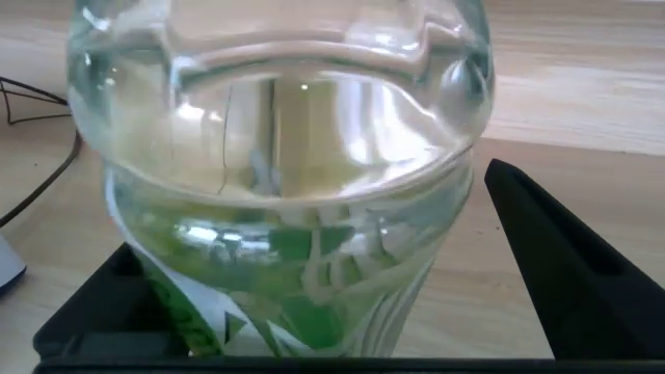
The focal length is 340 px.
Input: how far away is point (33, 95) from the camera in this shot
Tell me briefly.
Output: Roughly 48.6 centimetres.
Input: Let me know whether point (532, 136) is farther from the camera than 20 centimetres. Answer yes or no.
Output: Yes.
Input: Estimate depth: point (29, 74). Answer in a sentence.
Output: Its depth is about 50.2 centimetres.
